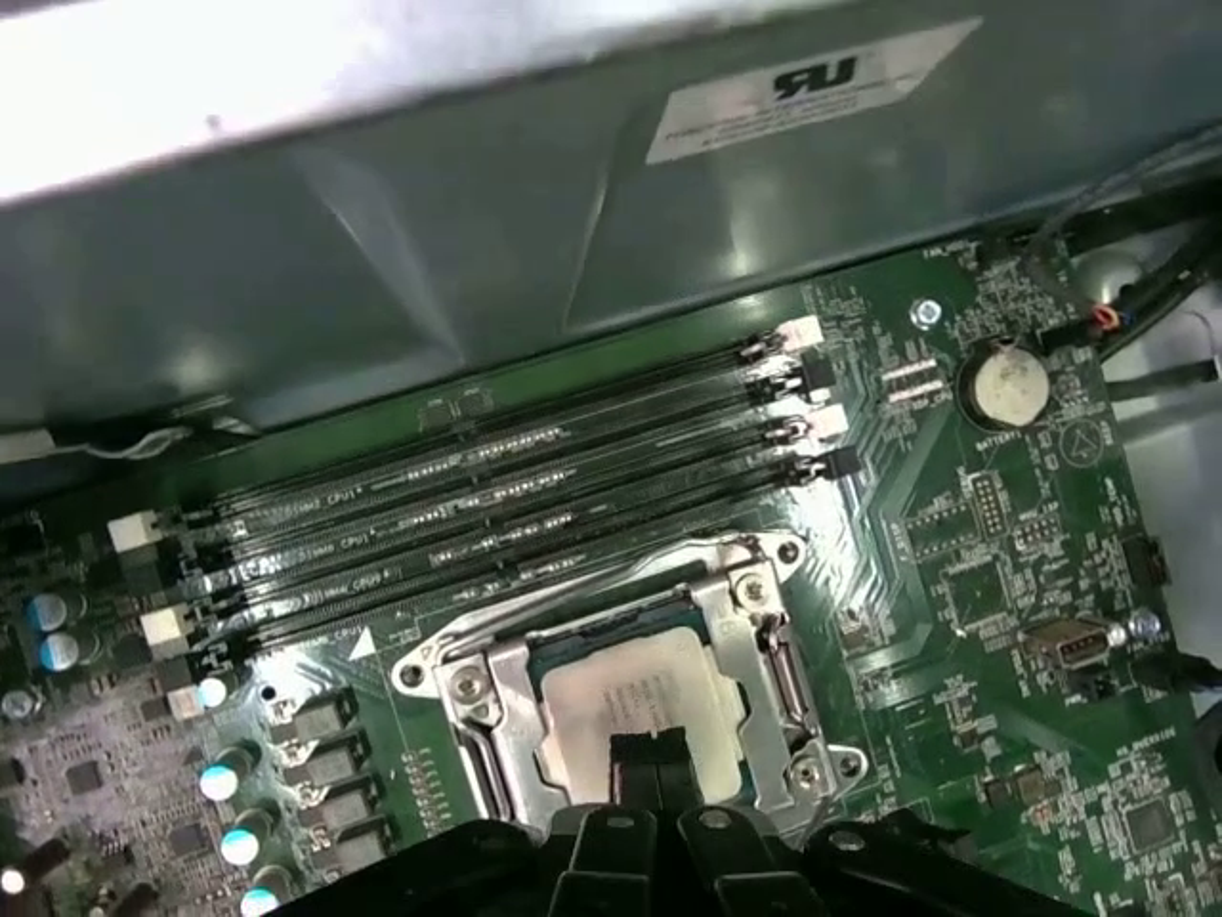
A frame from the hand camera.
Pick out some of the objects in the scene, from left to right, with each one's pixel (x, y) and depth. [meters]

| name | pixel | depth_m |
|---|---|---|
| cylindrical capacitor | [46, 612] | 0.159 |
| cylindrical capacitor | [60, 650] | 0.159 |
| cylindrical capacitor | [220, 780] | 0.163 |
| cylindrical capacitor | [243, 841] | 0.163 |
| silver screw | [468, 684] | 0.173 |
| metal CPU socket bracket | [478, 667] | 0.173 |
| silver screw | [751, 591] | 0.180 |
| silver screw | [804, 770] | 0.181 |
| silver screw | [846, 841] | 0.102 |
| silver screw | [925, 314] | 0.190 |
| green motherboard | [972, 606] | 0.192 |
| black cable | [1033, 256] | 0.194 |
| silver screw | [1146, 625] | 0.196 |
| black cable | [1171, 379] | 0.216 |

